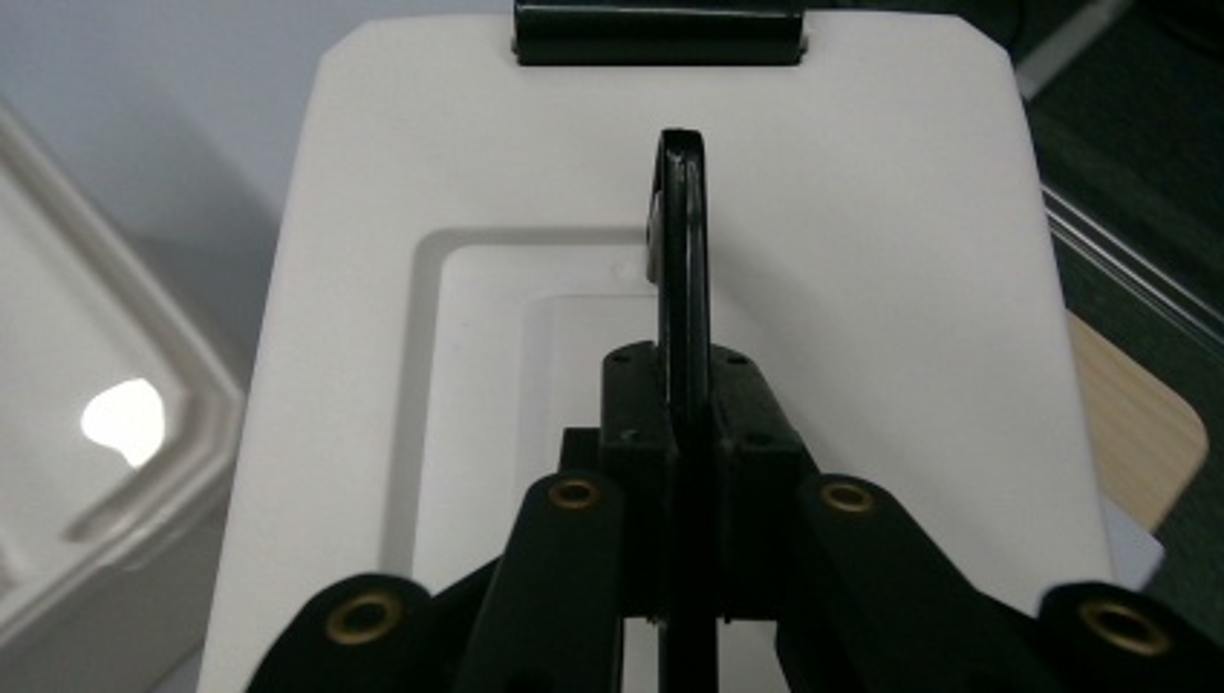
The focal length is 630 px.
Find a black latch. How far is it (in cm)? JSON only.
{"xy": [662, 30], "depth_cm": 16.2}
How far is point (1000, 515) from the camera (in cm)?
11.2
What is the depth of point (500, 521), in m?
0.122
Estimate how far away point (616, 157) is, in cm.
16.0
